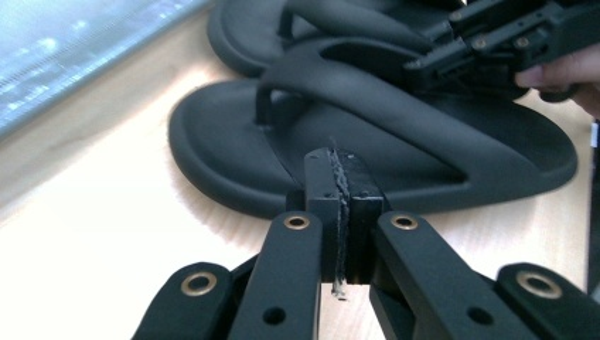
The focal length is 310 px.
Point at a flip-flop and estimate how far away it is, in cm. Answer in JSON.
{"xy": [457, 152], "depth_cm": 16.3}
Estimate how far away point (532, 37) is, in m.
0.173
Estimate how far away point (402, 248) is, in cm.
6.6
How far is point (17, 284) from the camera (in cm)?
14.7
